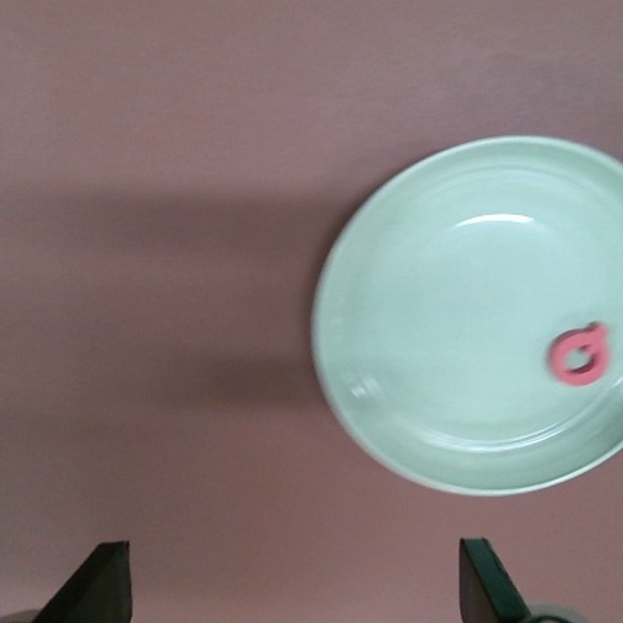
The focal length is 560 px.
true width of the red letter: 3.3 cm
